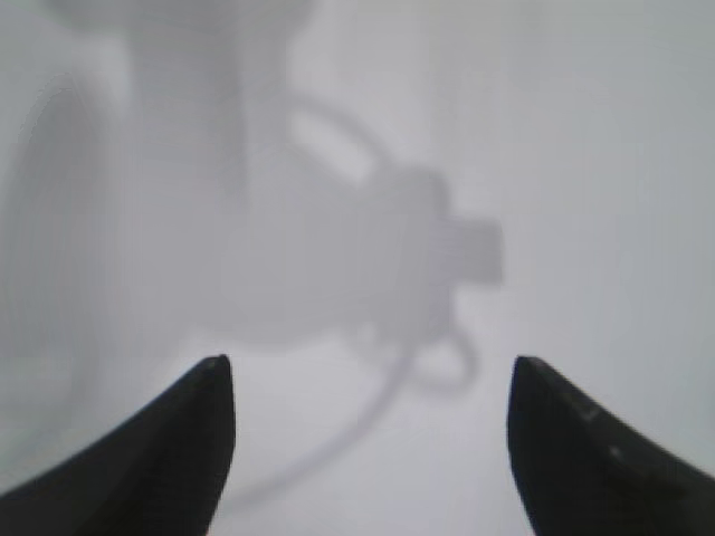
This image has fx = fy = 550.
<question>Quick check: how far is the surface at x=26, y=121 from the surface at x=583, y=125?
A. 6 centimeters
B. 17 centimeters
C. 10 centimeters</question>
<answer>B</answer>
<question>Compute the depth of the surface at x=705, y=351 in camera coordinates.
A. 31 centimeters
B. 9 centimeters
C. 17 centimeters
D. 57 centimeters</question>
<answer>C</answer>
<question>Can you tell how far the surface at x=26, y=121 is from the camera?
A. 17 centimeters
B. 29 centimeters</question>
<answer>A</answer>
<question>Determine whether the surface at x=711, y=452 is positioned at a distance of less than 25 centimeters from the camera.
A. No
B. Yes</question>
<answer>B</answer>
